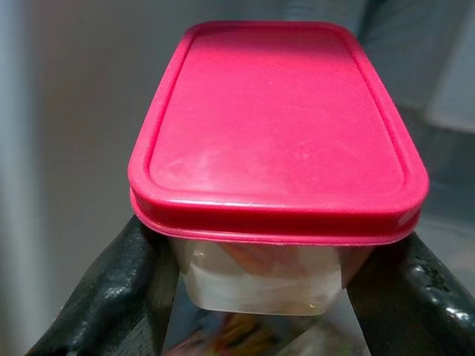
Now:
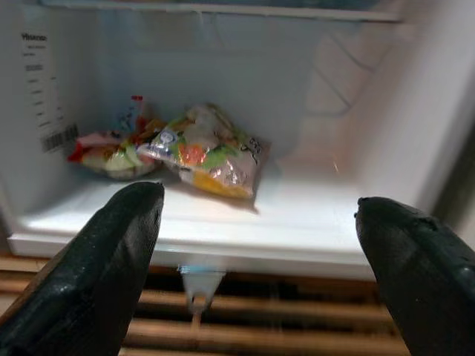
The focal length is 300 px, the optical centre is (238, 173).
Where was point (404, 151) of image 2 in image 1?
out of view
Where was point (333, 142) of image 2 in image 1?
out of view
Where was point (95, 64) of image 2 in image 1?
hidden
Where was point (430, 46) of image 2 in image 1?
out of view
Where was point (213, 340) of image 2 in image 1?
out of view
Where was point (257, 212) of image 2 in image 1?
out of view
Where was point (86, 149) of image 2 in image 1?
out of view
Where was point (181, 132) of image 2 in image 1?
out of view
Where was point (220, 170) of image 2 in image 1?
out of view
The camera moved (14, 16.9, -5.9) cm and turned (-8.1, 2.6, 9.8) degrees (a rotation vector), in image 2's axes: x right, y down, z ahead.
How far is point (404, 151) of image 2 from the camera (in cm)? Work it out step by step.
Match in image 1: out of view, so can't triangulate
Depth by eye ≈ 26.4 cm
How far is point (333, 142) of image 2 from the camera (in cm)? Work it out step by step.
Match in image 1: out of view, so can't triangulate
Depth by eye ≈ 41.3 cm
